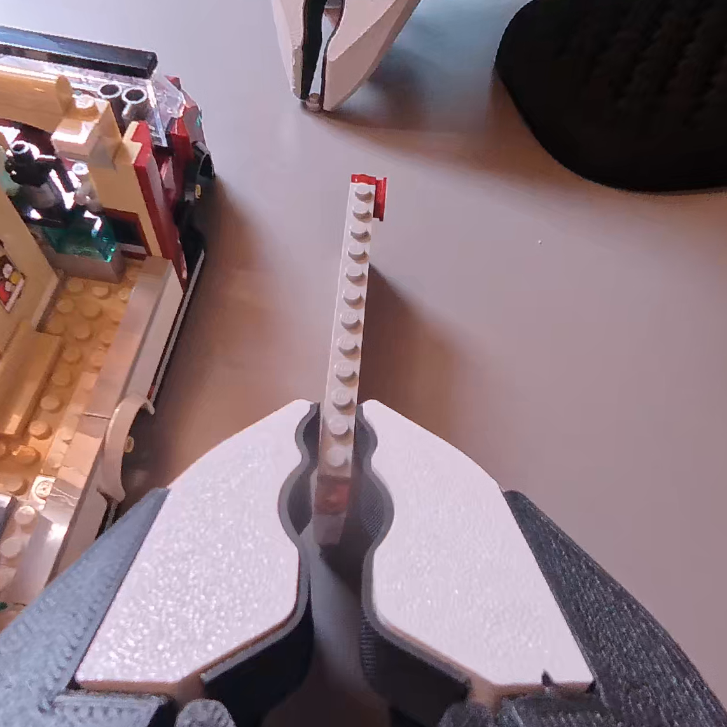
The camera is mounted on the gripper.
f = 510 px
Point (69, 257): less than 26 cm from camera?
Yes.
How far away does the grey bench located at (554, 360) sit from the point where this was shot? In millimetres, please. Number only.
191
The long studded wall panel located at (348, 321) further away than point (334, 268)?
No.
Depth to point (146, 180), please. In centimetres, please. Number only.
14.0
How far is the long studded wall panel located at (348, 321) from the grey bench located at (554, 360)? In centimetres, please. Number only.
9.0
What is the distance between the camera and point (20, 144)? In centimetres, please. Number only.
13.7
